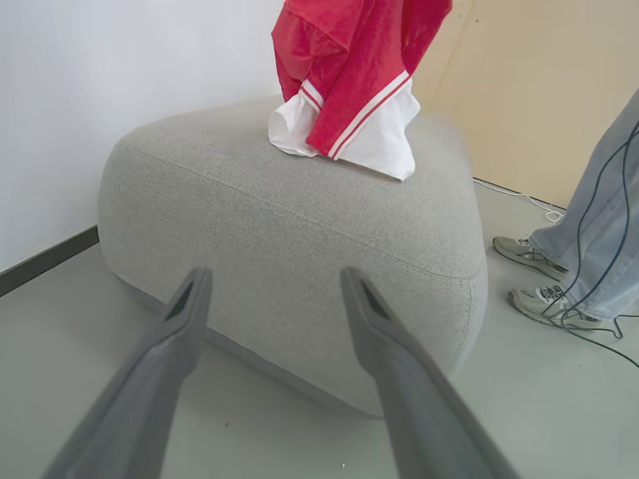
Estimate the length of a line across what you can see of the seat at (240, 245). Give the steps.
True span ≈ 52.9 cm
Opposite edges: (98, 229), (488, 275)
Apparent span = √((488 - 98)² + (275 - 229)²) = 393 px
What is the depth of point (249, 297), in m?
0.40
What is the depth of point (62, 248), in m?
0.67
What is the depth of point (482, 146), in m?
1.62
